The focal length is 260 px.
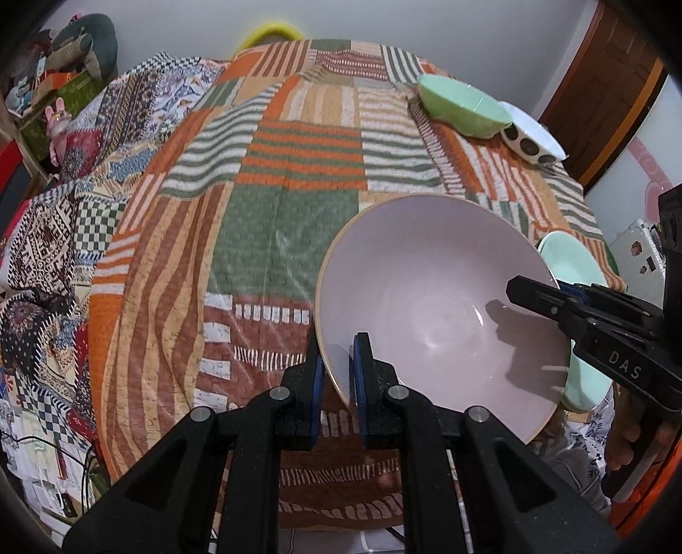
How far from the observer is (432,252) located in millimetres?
165

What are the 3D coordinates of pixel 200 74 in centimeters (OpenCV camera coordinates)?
(-38.4, -54.8, 47.6)

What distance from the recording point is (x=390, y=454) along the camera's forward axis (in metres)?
0.131

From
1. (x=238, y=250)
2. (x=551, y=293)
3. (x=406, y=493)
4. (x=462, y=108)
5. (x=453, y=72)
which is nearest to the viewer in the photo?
(x=406, y=493)

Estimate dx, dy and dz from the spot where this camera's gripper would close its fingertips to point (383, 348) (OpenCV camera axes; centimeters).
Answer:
(2.4, 0.7, 1.5)

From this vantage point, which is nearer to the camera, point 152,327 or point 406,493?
point 406,493

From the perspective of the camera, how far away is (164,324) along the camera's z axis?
0.146 m

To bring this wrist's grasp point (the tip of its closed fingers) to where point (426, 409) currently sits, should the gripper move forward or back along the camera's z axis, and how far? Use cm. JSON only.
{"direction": "back", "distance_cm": 6.3}

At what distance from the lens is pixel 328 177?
0.227 metres

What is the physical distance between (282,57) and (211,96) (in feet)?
0.732

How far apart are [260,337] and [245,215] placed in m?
0.096

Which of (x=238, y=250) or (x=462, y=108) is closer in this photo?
(x=238, y=250)

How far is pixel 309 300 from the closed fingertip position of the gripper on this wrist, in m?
0.054

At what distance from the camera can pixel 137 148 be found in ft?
1.364

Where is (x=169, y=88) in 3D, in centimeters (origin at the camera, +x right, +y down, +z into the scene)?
(-48.1, -52.0, 46.5)

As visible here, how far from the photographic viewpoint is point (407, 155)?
0.260m

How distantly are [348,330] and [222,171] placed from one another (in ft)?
0.624

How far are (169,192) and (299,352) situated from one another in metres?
0.202

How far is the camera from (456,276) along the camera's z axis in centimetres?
16.9

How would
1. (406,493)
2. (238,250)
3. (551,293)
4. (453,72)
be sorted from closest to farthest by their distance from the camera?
(406,493) < (551,293) < (238,250) < (453,72)

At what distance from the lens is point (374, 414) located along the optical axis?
7.0 cm

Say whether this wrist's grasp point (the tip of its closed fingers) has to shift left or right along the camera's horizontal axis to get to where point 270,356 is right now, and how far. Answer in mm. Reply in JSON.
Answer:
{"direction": "left", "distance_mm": 45}

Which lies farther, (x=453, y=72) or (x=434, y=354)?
(x=453, y=72)

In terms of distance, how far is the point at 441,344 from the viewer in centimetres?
15.7

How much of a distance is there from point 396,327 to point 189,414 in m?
0.122

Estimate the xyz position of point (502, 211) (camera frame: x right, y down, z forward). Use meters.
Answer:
(0.158, -0.063, 0.218)

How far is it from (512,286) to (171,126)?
637 millimetres
